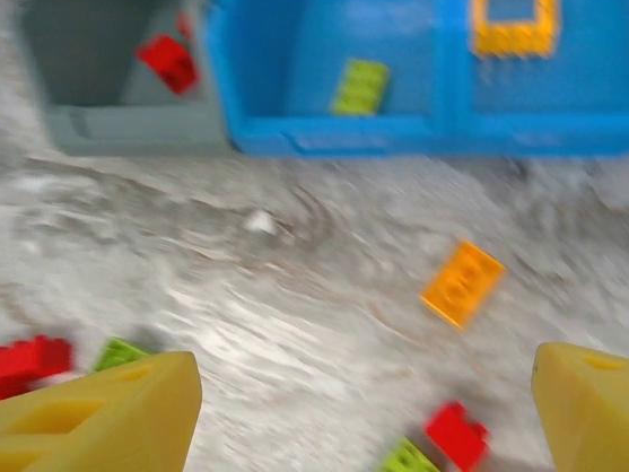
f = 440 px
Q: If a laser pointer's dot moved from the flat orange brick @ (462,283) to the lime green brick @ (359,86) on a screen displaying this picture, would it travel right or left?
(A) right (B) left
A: B
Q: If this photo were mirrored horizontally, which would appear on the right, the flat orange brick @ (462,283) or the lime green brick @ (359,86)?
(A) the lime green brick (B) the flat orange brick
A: A
